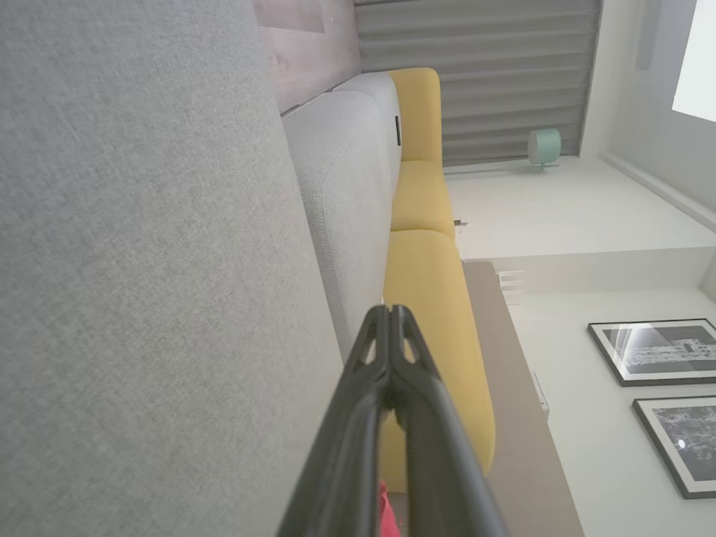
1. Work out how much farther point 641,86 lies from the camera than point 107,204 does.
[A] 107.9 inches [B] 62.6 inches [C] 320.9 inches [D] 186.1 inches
A
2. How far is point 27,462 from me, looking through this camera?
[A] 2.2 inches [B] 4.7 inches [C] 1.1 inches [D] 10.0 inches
B
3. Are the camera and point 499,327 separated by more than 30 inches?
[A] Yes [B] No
A
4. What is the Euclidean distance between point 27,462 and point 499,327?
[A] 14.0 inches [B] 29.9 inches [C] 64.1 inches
C
